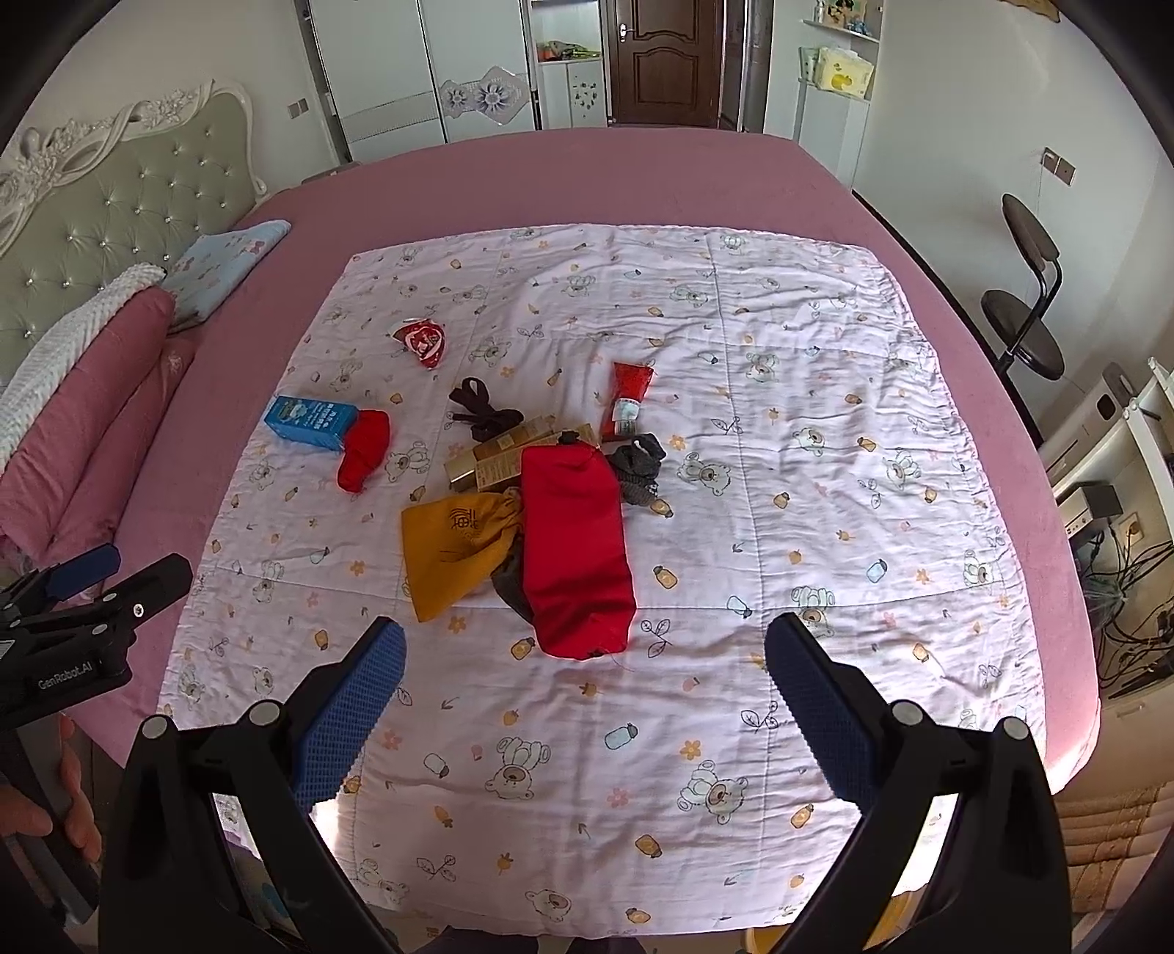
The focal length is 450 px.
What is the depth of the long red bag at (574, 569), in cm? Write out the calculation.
Real span ~ 17.9 cm
Edge pixels: (558, 444), (587, 658)
Span in pixels = sqrt((587 - 558)**2 + (658 - 444)**2) = 216 px
Depth = focal length * real span / span in pixels = 450 * 17.9 / 216 = 37.3 cm
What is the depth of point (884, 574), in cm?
37.6
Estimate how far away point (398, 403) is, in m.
0.545
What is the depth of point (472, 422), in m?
0.512
